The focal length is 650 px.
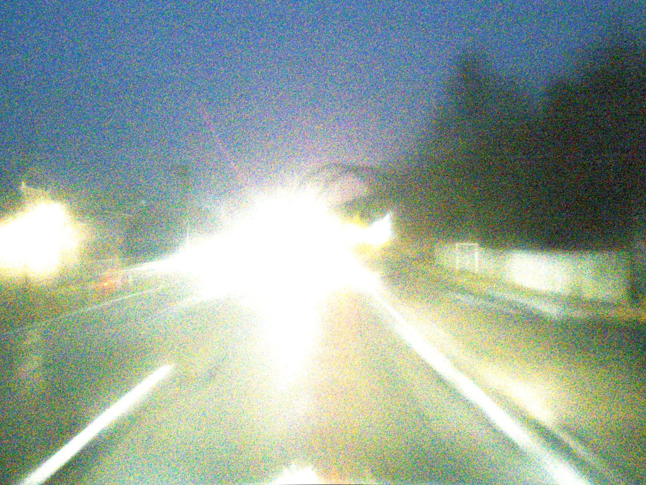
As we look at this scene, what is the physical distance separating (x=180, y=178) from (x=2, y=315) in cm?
2808

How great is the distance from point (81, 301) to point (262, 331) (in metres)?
8.16

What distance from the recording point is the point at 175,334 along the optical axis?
11.1 m

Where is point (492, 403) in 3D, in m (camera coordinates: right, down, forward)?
(1.63, 1.47, 6.26)

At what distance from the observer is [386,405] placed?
6223mm

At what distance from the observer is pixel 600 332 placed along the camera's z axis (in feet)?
30.4

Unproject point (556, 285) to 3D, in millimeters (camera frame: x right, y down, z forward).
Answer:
(5655, 1005, 15751)

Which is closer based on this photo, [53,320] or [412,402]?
[412,402]

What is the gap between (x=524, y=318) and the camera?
1168cm

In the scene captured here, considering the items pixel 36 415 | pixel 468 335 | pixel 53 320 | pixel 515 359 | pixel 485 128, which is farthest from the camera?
pixel 485 128

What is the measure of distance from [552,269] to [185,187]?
95.4 ft

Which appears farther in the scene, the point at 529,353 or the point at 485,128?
the point at 485,128

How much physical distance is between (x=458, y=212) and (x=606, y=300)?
22309 mm

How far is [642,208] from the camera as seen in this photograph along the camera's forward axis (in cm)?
1117

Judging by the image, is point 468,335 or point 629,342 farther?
point 468,335

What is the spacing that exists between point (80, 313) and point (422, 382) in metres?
10.4

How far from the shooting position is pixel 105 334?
455 inches

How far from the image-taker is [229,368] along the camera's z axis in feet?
25.9

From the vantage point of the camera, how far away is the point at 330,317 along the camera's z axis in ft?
43.9

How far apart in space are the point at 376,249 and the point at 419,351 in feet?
205

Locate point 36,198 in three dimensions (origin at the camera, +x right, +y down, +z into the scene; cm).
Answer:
(-3378, -496, 7721)

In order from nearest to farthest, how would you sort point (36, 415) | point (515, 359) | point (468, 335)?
point (36, 415), point (515, 359), point (468, 335)

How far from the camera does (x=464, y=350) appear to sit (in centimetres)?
882
